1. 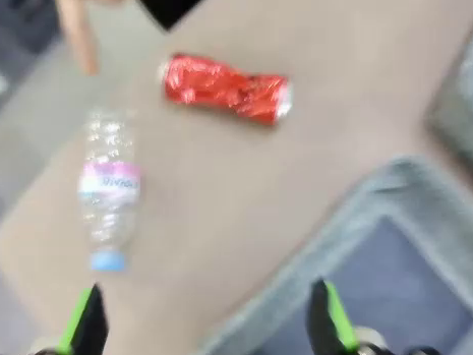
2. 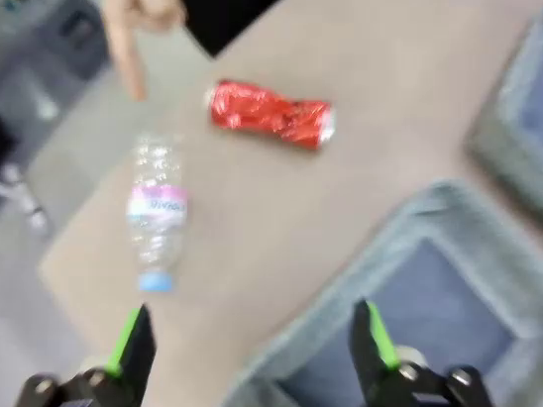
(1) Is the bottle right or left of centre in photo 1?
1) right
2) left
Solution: 2
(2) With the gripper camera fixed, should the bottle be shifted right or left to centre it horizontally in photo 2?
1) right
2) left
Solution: 1
